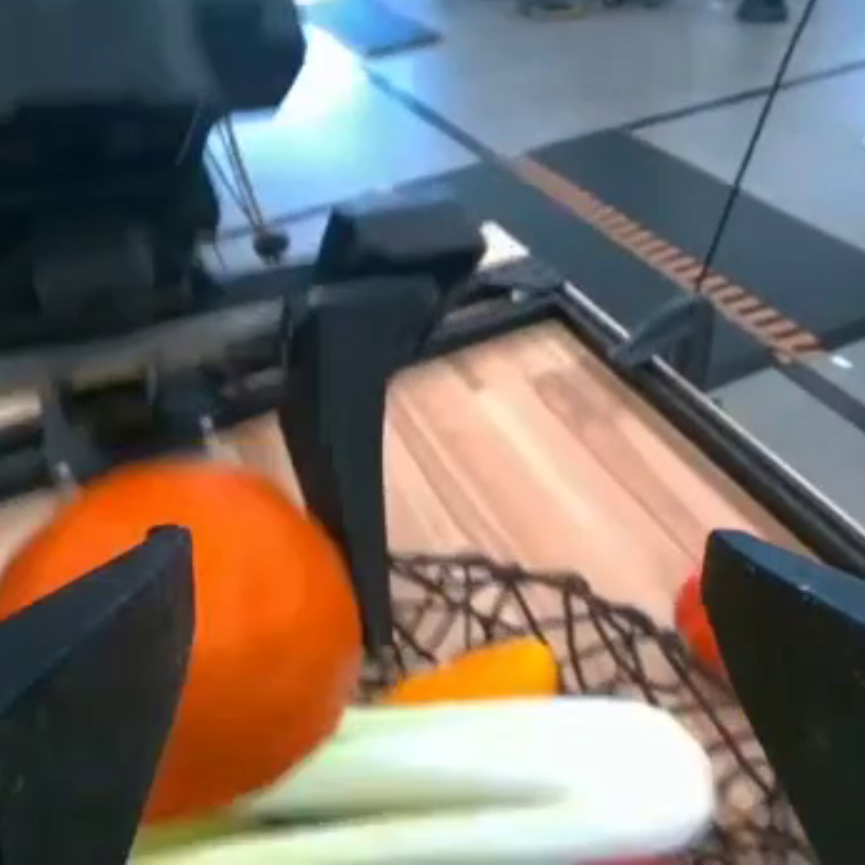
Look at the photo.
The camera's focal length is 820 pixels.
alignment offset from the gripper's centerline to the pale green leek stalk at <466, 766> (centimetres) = 1.7 right; 15.6 down
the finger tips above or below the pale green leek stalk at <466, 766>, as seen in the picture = above
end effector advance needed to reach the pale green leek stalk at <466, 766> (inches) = 5.0
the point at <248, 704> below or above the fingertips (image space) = below
